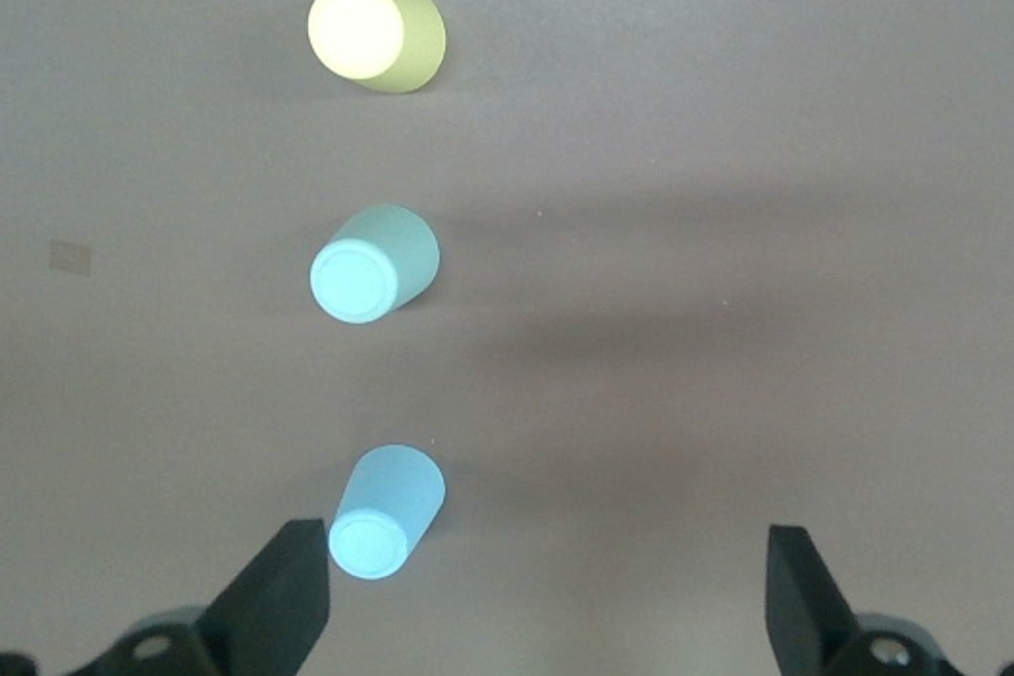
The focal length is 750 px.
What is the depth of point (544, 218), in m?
0.548
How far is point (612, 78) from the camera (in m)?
0.523
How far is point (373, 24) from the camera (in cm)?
43.3
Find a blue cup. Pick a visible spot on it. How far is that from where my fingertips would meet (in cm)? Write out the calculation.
Where the fingertips would meet: at (555, 542), depth ≈ 16.4 cm
Blue cup: at (382, 513), depth ≈ 51.7 cm
Forward = object depth - fingertip depth = 51.7 - 16.4 = 35.3 cm
Right of the fingertips ≈ -14.3 cm
Down from the fingertips ≈ 10.9 cm
Straight-line distance = sqrt(forward^2 + right^2 + down^2) = sqrt(35.3^2 + (-14.3)^2 + 10.9^2) = 39.6 cm
